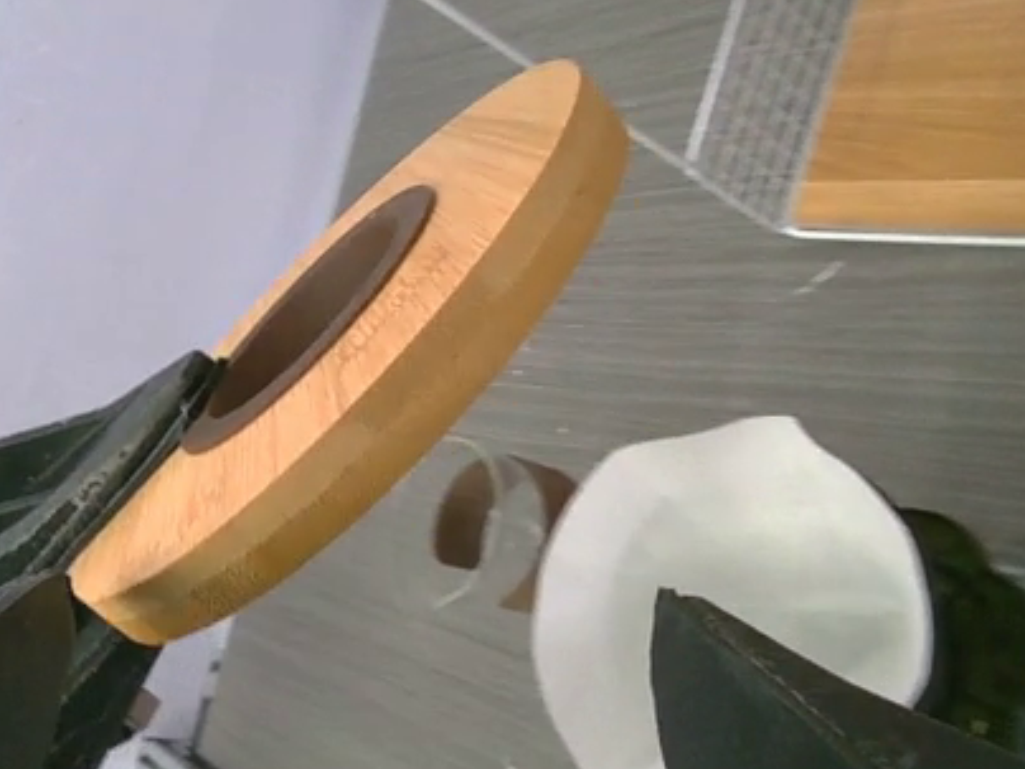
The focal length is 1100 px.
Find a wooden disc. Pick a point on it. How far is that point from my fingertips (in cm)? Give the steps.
Where the fingertips would meet: pixel (353, 610), depth ≈ 14.9 cm
Wooden disc: pixel (239, 508), depth ≈ 14.2 cm
Ahead = object depth - fingertip depth = 14.2 - 14.9 = -0.7 cm
Right of the fingertips ≈ -1.5 cm
Down from the fingertips ≈ -1.4 cm
Total distance = sqrt(ahead^2 + right^2 + down^2) = sqrt((-0.7)^2 + (-1.5)^2 + (-1.4)^2) = 2.2 cm
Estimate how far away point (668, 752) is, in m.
0.141
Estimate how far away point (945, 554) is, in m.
0.326
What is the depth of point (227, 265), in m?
0.868
